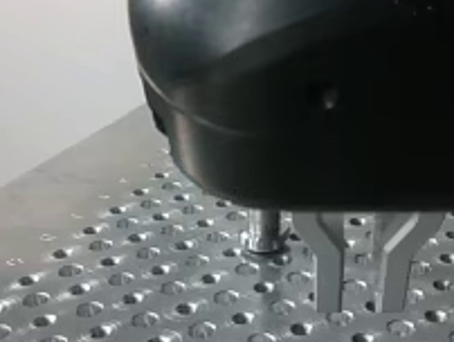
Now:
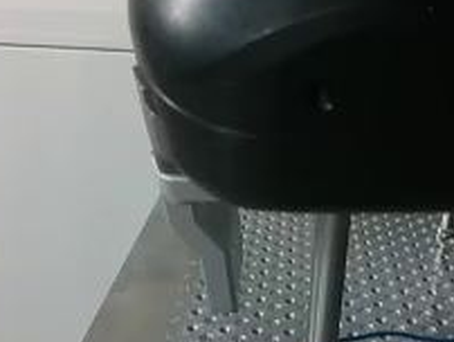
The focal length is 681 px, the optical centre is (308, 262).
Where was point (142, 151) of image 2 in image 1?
hidden
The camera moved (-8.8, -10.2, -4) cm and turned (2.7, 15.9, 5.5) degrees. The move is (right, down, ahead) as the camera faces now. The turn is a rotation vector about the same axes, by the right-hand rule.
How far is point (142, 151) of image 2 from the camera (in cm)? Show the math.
Match in image 1: hidden, so can't triangulate
Depth: about 118.1 cm
